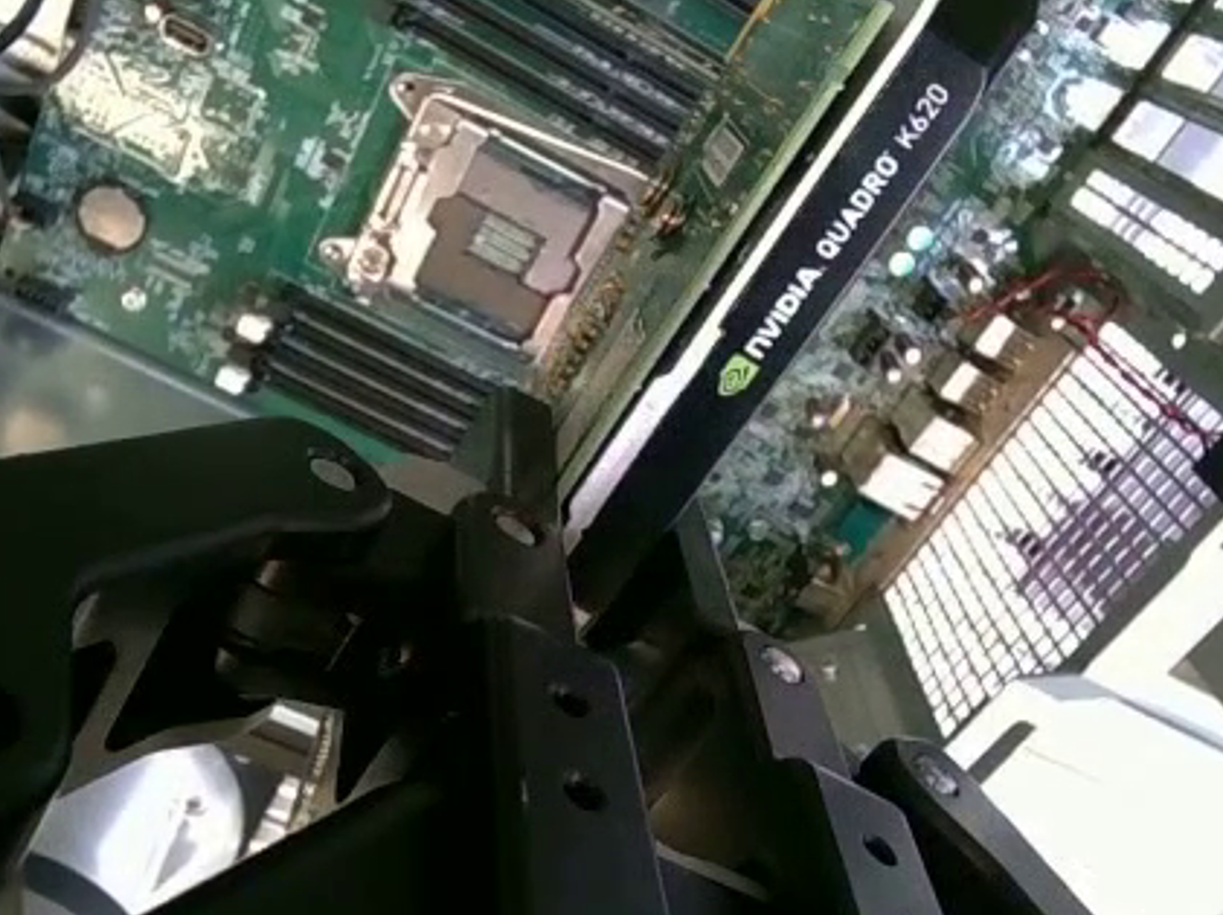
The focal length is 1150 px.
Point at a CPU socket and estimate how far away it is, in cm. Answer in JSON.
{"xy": [498, 213], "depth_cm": 35.9}
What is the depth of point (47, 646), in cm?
7.4
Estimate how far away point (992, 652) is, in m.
0.313
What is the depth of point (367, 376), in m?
0.387
